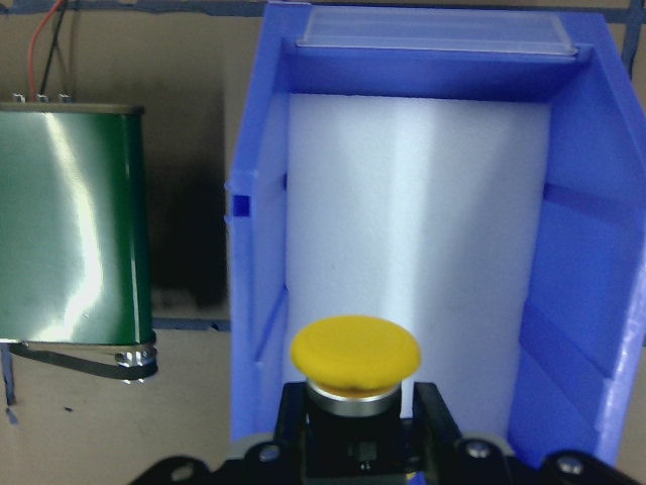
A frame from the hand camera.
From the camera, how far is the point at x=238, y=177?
8.4 in

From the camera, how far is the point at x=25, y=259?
11.9 in

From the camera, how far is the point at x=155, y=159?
13.9 in

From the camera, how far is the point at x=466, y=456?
4.3 in

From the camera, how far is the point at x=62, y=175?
11.4 in

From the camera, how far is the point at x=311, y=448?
5.4 in

